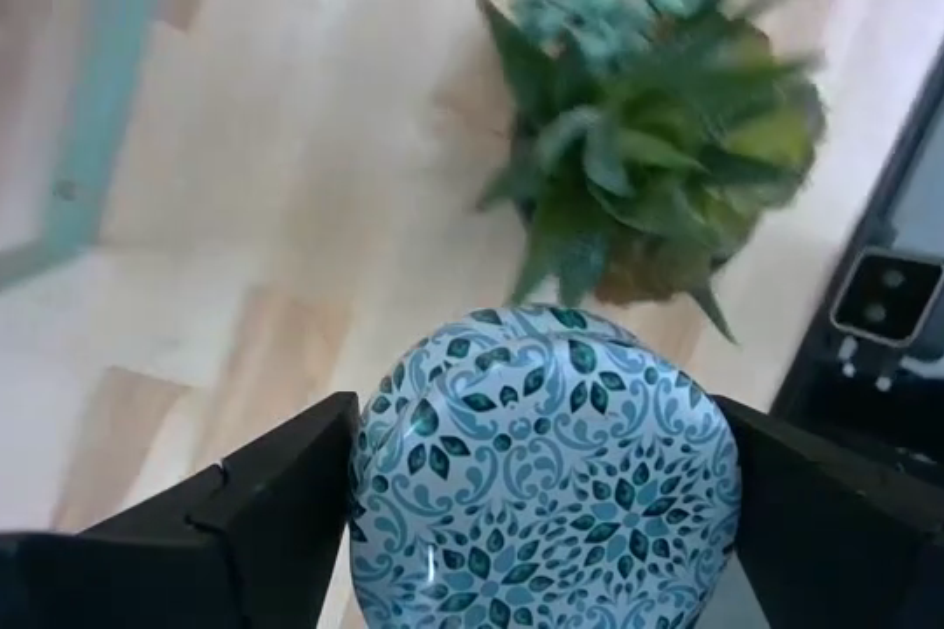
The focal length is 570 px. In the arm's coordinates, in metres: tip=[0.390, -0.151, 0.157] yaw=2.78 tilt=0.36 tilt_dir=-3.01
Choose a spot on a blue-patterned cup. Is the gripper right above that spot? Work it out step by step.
Blue-patterned cup: pixel (542, 472)
Spot straight below the gripper: (532, 419)
Gap right in the picture ≈ -0.011 m
Gap up in the picture ≈ 0.003 m
Picture right, in the arm's axes = (cos(yaw), sin(yaw)) = (cos(2.78), sin(2.78)) = (-0.935, 0.354)
Picture up, in the arm's axes = (-sin(yaw), cos(yaw)) = (-0.354, -0.935)
Move = gap right × picture right + gap up × picture up = -0.011 × (-0.935, 0.354) + 0.003 × (-0.354, -0.935) = (0.009, -0.007) m
Goal = tip + move = (0.390, -0.151) + (0.009, -0.007) = (0.399, -0.158) m
Length of the move = √(0.009² + (-0.007)²) = 0.011 m
Lined up (within 0.02 m)? 0.011 < 0.02, so yes
